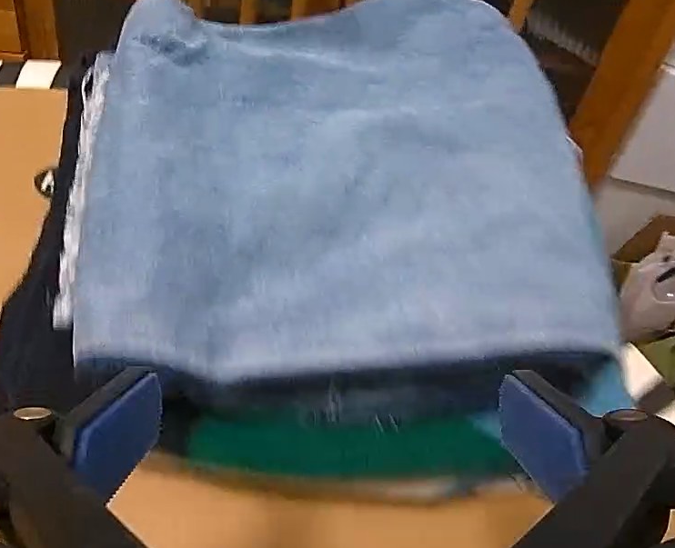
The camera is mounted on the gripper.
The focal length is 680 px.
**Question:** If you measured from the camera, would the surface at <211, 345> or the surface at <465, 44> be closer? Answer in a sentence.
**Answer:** Depth-wise, of the surface at <211, 345> and the surface at <465, 44>, the nearer is the surface at <211, 345>.

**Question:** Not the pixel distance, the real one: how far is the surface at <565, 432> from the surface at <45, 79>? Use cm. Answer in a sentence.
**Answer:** The direct distance between the surface at <565, 432> and the surface at <45, 79> works out to 44.7 centimetres.

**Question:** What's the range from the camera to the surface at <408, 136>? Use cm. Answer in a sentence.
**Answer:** From where the picture was taken, the surface at <408, 136> is about 27.5 centimetres away.

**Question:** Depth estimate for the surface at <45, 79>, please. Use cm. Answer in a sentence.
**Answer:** The surface at <45, 79> appears at a camera distance of 44.1 centimetres.

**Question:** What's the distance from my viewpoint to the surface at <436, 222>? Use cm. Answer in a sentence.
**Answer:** Seen from the camera, the surface at <436, 222> lies at a depth of 25.3 centimetres.

